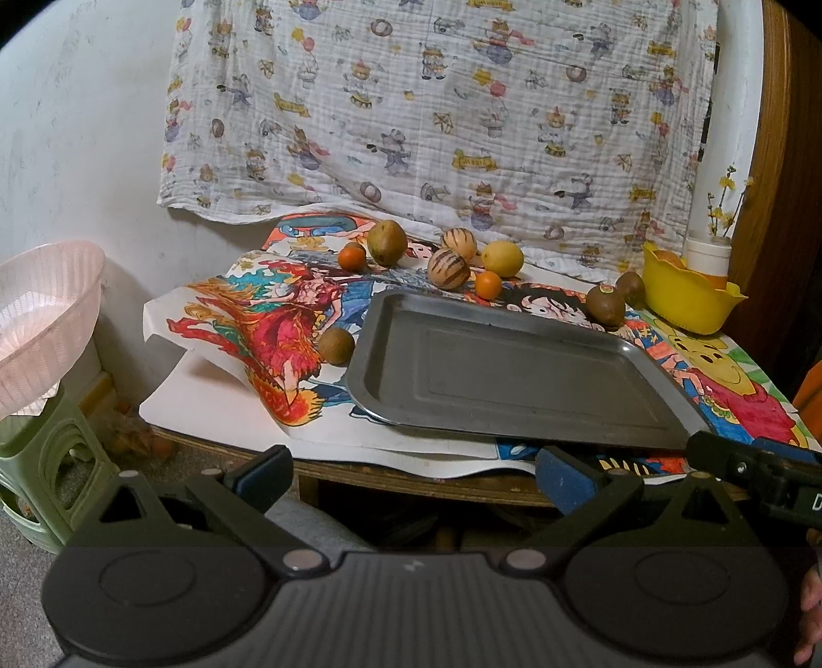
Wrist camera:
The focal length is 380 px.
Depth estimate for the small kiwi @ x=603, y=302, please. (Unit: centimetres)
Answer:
The camera is 44.9cm from the small kiwi @ x=603, y=302.
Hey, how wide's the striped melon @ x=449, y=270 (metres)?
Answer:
Something like 0.048m.
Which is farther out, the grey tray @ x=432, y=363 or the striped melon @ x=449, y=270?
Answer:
That would be the striped melon.
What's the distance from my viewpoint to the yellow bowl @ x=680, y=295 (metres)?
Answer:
Looks like 0.482m.
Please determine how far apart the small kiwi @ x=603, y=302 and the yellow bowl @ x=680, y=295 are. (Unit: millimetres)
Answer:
The distance is about 174mm.
